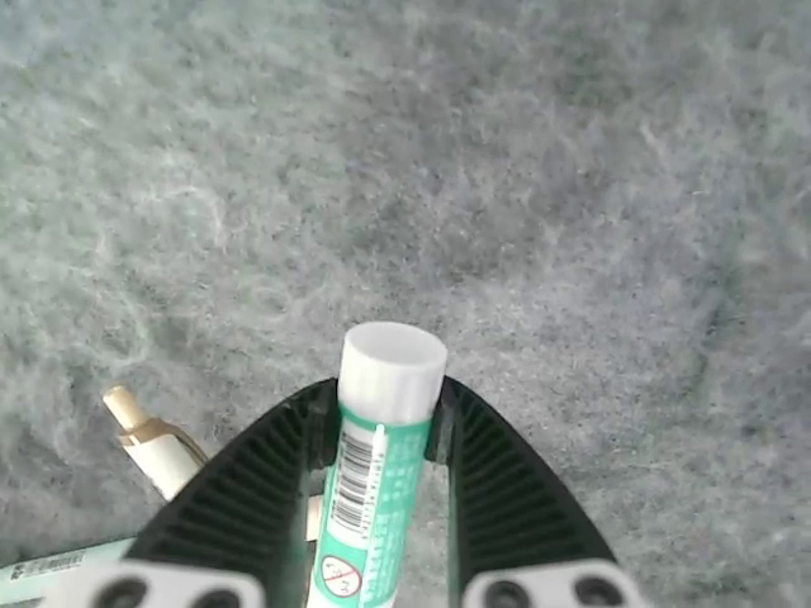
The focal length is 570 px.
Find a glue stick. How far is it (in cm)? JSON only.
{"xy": [393, 361], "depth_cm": 11.3}
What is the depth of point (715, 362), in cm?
14.6
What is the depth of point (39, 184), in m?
0.148
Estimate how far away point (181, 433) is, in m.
0.155
